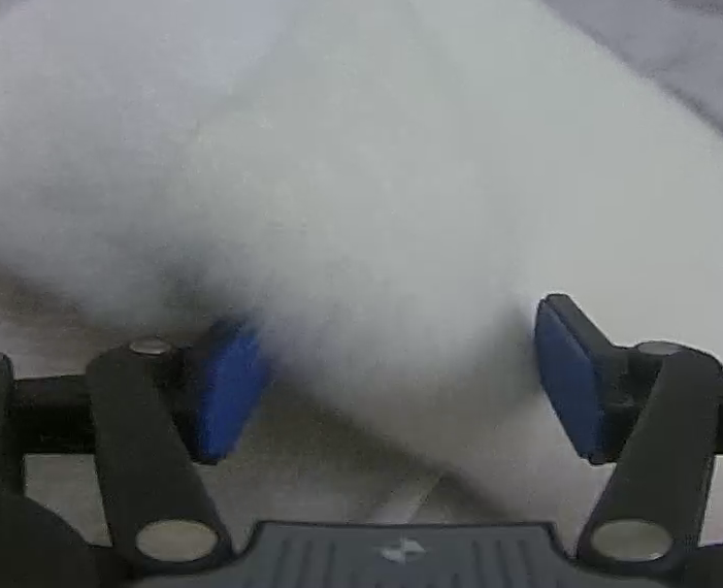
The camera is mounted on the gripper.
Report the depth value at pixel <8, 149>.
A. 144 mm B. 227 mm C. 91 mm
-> A. 144 mm
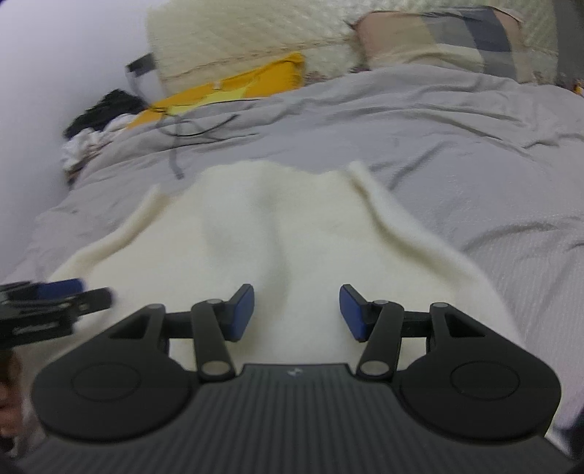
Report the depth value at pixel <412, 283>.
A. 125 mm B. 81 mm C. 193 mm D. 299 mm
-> C. 193 mm
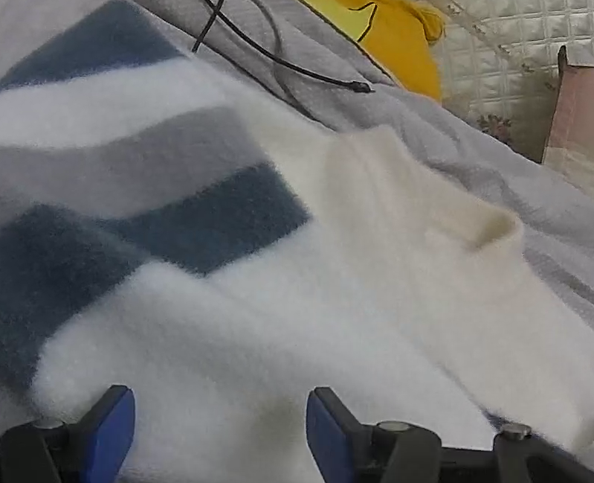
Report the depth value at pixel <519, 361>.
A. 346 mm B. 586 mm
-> A. 346 mm
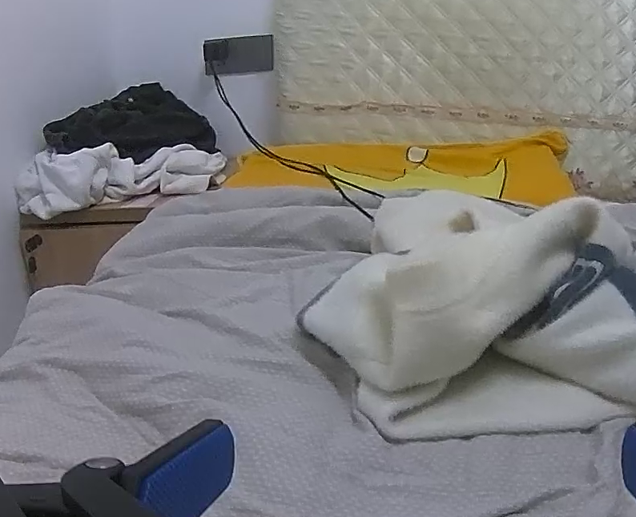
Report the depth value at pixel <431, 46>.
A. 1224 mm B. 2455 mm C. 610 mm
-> A. 1224 mm
